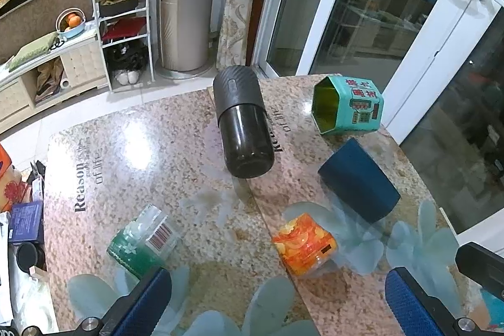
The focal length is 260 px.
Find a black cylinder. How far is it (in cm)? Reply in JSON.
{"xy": [243, 131], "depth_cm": 32.8}
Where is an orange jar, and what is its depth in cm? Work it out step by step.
Position in the image: (305, 244)
Edges: (286, 223), (320, 266)
Apparent size = √((320 - 286)² + (266 - 223)²) = 55 px
Real size ≈ 6.1 cm
Distance from the camera = focal length · real size / apparent size = 260 · 6.1 / 55 = 28.8 cm
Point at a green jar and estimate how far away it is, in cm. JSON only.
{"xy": [143, 239], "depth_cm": 23.7}
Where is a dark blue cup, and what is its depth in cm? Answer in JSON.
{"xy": [357, 180], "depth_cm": 35.0}
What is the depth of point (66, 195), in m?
0.288
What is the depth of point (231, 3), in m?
1.171
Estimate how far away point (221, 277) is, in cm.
29.8
